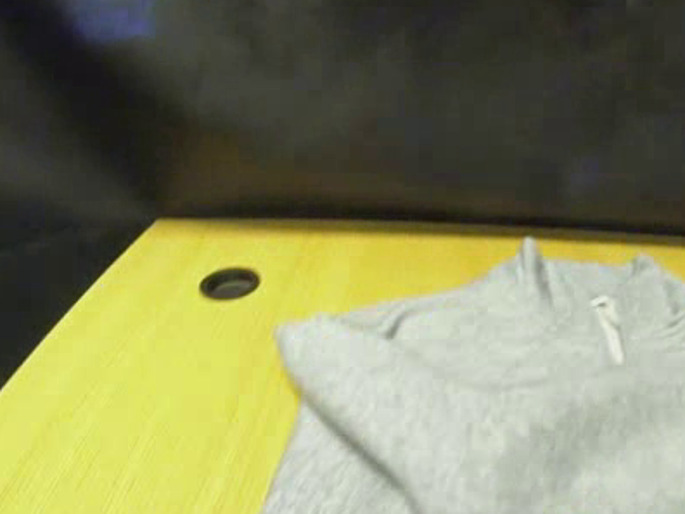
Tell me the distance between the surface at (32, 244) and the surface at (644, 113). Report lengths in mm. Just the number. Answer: 652
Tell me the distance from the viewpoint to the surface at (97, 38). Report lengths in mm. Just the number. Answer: 445
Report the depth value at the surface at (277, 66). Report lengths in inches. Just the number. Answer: 18.2
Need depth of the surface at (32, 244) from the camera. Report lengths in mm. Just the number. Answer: 548
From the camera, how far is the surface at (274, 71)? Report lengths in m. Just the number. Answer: 0.466
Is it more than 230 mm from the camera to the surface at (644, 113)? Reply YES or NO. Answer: YES
